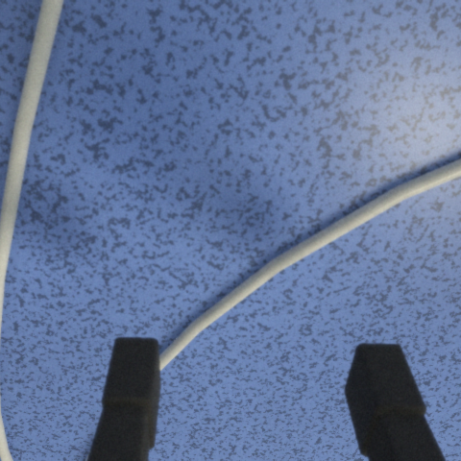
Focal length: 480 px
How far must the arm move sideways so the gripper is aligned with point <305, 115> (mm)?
That's 10 millimeters to the right.
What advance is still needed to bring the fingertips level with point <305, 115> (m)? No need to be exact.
0.03 meters along the approach axis.
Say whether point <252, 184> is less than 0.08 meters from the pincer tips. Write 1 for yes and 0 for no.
1
